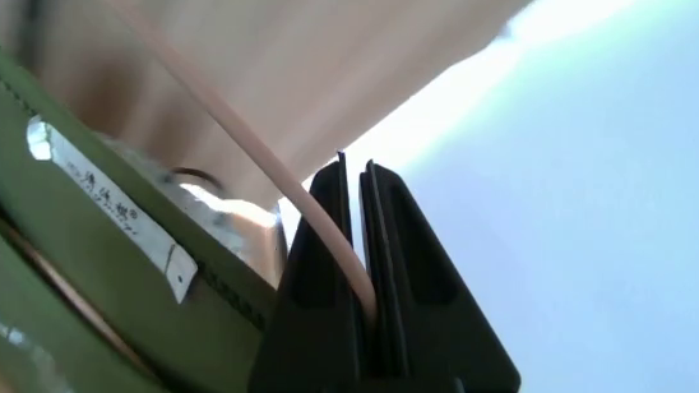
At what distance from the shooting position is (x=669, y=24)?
2.357 feet

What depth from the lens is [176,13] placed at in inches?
29.60

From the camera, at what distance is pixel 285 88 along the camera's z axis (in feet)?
3.386

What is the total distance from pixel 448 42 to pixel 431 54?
47mm

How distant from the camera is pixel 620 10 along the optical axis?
0.763 m

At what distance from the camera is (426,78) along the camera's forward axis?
3.527 ft

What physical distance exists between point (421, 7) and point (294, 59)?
0.294 metres

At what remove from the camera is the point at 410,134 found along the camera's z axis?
3.495 feet

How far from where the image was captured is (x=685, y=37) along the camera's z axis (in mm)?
707

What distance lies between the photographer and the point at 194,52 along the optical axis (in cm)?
85.0

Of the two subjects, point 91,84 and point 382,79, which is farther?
point 382,79

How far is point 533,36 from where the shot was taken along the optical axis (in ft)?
2.825

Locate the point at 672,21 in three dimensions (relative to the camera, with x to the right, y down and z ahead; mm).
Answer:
(534, -291, 716)

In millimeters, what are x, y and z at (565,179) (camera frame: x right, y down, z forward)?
(408, -32, 809)

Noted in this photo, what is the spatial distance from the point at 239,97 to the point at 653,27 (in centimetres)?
84.1

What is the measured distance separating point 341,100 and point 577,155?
23.12 inches

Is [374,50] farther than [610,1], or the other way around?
[374,50]

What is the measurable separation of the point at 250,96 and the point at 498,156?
59.8cm

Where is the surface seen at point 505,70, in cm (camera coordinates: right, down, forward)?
(33.0, -26.5, 89.9)

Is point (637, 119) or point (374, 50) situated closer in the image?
point (637, 119)

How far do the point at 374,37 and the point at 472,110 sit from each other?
10.73 inches
